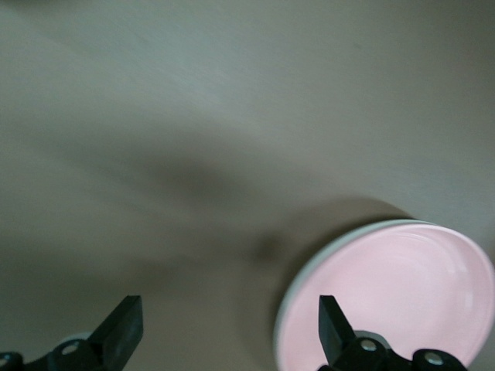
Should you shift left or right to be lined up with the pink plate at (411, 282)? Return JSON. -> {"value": "right"}
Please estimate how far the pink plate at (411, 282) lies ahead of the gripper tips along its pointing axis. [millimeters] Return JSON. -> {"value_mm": 110}
